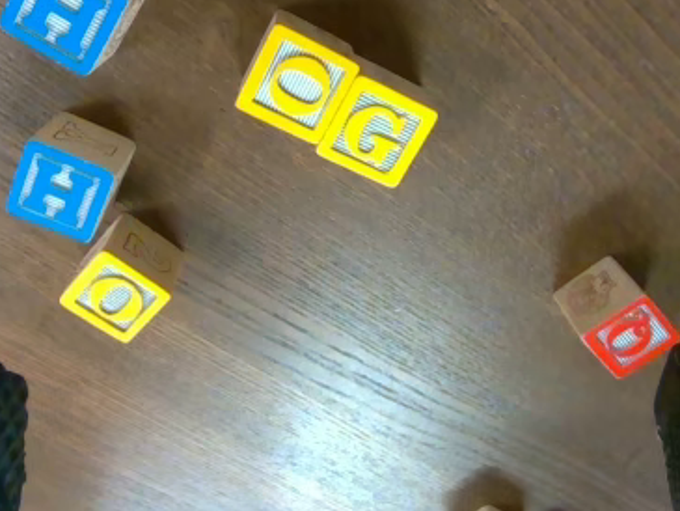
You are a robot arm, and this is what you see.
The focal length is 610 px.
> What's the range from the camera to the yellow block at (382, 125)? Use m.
Maybe 0.199 meters.
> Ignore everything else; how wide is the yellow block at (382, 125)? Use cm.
Best guess: 3.0 centimeters.
